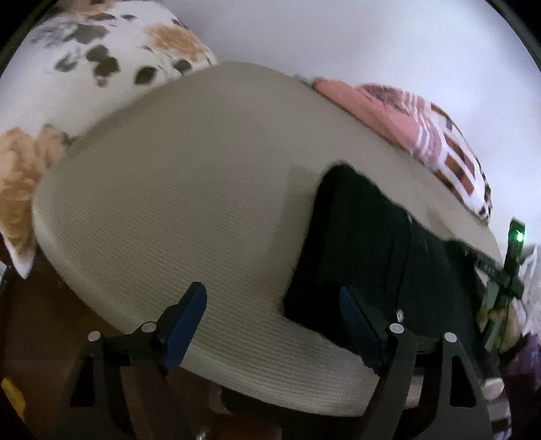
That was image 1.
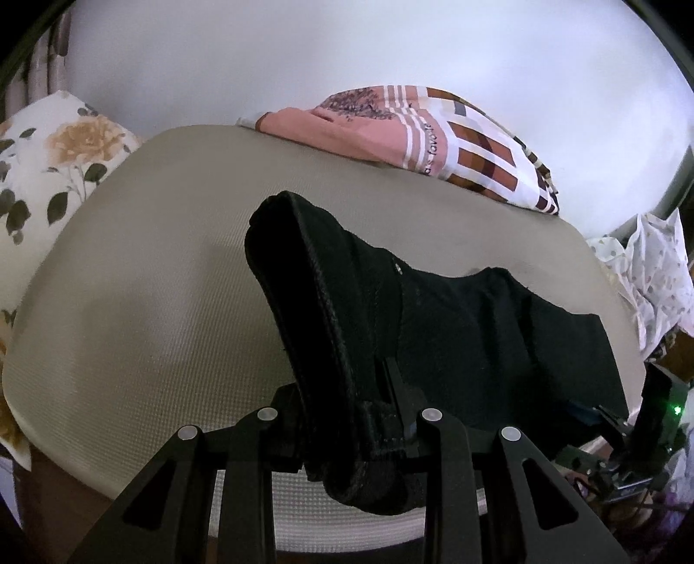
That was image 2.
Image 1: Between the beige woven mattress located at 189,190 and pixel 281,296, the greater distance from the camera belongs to the beige woven mattress located at 189,190.
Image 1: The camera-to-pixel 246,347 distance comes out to 0.128 m.
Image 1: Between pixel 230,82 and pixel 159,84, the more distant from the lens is pixel 230,82.
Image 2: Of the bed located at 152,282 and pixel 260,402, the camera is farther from the bed located at 152,282.
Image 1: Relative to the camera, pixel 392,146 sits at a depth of 0.392 m.
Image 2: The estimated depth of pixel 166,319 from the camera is 0.190 m.
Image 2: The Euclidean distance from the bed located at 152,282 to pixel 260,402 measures 0.154 m.
